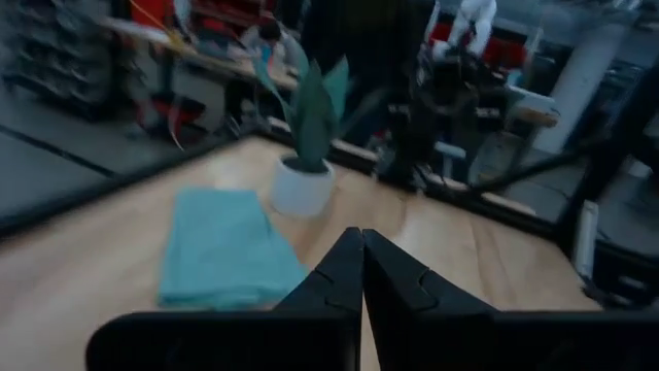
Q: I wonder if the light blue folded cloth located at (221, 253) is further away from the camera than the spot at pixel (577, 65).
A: No.
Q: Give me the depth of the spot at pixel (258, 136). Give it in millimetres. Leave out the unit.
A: 828
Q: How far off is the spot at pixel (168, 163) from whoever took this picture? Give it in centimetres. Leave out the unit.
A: 55.6
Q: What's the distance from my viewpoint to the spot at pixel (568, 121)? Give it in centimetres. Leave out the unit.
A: 375.9
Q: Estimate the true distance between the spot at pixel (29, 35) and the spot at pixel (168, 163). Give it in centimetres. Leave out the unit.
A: 302.9
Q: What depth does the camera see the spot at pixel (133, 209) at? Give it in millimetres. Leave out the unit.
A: 438
